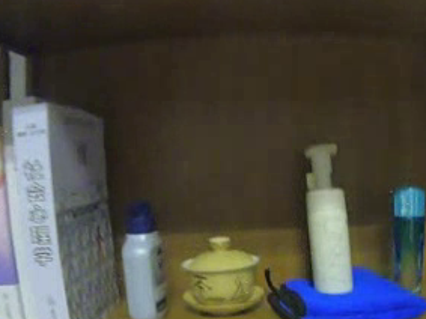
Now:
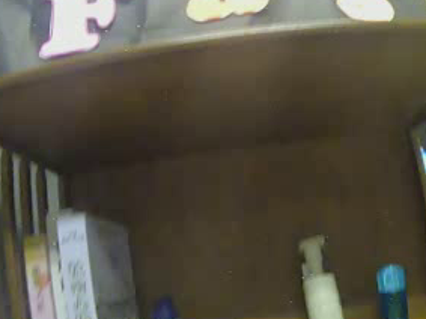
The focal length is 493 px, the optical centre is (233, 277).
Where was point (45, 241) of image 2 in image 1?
[1, 134]
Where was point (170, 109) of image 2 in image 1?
out of view
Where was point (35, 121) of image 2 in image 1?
out of view
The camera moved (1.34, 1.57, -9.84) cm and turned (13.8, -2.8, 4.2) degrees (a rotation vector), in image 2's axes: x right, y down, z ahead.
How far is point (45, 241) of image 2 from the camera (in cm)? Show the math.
Same point in image 1: (1, 134)
Lens distortion: too large to triangulate
Estimated depth: about 54.9 cm
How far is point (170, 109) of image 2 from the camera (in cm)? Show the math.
Same point in image 1: out of view, so can't triangulate
Estimated depth: about 51.1 cm
